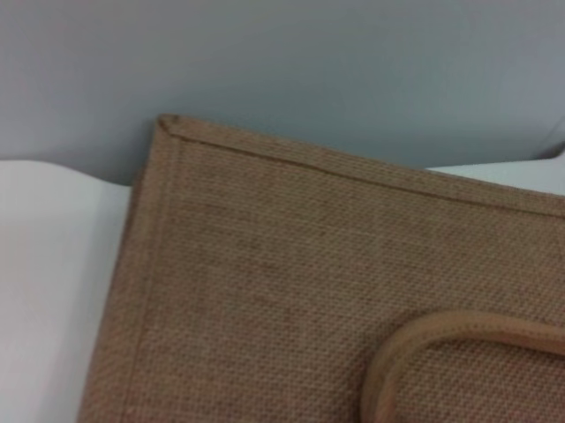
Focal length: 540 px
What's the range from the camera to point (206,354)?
approx. 22.7 cm
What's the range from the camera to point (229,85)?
approx. 27.2 cm
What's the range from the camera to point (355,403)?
approx. 23.2 cm
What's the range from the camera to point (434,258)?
approx. 27.6 cm
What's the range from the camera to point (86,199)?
approx. 28.0 cm
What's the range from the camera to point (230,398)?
approx. 22.1 cm
